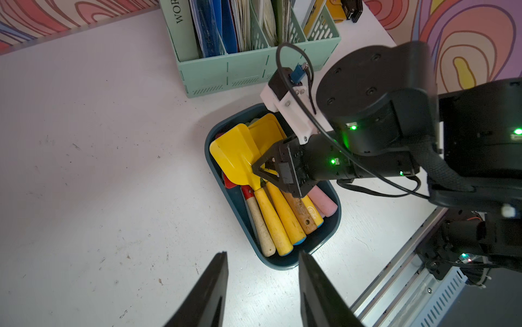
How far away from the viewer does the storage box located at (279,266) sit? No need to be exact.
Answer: approx. 11 in
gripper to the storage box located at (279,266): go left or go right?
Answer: right
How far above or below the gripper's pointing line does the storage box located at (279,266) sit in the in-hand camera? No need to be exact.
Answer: 6 in down
